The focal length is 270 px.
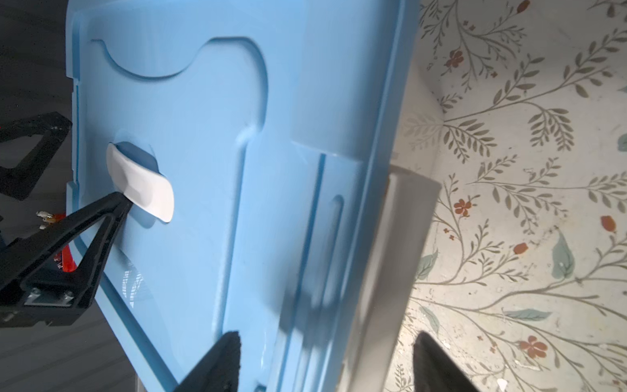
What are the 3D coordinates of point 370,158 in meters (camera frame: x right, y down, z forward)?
(0.017, -0.010, 0.079)

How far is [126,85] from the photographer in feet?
0.60

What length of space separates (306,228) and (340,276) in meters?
0.02

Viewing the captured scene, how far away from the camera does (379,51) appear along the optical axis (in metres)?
0.07

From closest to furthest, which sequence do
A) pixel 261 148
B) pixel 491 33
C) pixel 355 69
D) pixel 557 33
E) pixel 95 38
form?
pixel 355 69, pixel 261 148, pixel 557 33, pixel 491 33, pixel 95 38

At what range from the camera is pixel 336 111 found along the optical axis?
7.7 centimetres

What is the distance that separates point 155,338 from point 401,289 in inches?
6.39

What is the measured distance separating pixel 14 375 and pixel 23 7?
2.073 ft

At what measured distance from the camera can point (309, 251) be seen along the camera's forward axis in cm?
9.3

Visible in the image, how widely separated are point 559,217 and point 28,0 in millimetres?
777

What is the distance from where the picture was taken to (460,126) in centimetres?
21.4

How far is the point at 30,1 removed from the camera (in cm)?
47.3

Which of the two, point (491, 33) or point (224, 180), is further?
point (491, 33)

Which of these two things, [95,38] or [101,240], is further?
[95,38]

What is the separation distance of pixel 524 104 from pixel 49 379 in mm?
914

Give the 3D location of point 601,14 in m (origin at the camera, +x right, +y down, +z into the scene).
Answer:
(0.181, -0.107, 0.160)

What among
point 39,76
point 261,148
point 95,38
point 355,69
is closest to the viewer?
point 355,69

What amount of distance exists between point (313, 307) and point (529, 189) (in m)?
0.19

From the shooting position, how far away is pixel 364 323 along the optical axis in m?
0.10

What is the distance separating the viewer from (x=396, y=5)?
0.229ft

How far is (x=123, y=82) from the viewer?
186mm

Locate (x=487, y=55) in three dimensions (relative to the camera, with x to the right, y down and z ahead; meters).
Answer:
(0.134, -0.101, 0.200)

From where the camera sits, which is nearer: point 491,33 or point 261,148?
point 261,148
